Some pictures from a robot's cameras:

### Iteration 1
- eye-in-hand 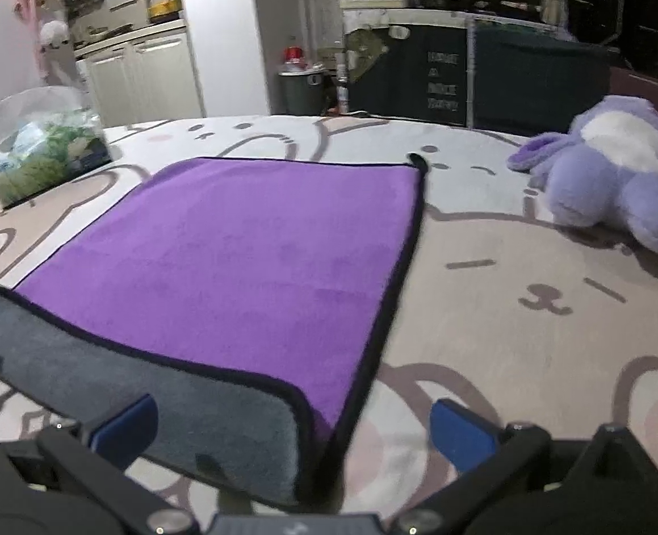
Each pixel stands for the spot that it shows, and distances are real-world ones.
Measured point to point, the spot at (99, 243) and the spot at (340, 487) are 288 millimeters apart.
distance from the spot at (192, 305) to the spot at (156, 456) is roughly 108 millimeters
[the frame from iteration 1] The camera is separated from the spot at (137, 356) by 214 millimeters.

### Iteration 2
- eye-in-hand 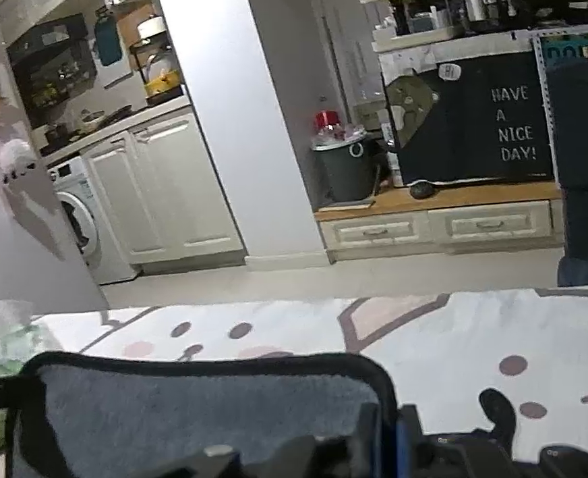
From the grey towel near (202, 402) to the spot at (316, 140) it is 2047 millimeters.
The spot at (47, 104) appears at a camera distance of 3294 millimeters.
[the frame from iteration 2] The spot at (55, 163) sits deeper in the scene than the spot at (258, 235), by 435 millimeters.
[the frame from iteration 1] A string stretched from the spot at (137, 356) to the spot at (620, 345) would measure 285 millimeters.

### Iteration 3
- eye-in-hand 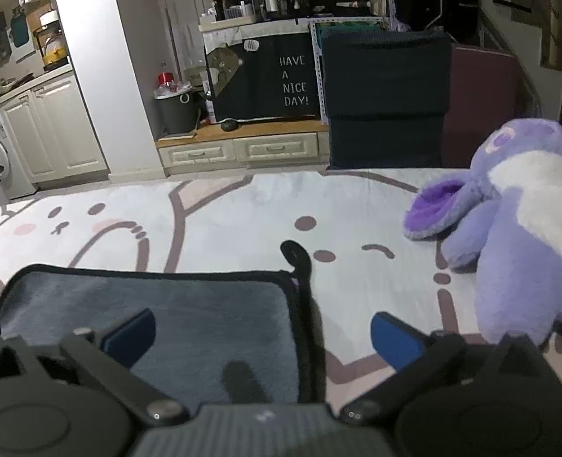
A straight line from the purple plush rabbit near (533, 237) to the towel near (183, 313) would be 240 millimeters long.
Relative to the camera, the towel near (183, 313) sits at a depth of 224 millimeters.
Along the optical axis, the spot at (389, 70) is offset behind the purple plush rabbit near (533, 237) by 654 millimeters.
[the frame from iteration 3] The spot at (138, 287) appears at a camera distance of 251 millimeters.
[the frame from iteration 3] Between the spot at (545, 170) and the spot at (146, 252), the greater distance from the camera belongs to the spot at (146, 252).
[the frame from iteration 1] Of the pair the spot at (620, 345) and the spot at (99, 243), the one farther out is the spot at (99, 243).
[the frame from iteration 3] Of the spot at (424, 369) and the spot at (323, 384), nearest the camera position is the spot at (424, 369).
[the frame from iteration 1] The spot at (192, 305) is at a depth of 257 millimeters.
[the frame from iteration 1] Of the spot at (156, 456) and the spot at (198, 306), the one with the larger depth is the spot at (198, 306).
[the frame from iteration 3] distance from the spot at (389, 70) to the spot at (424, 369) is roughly 923 millimeters
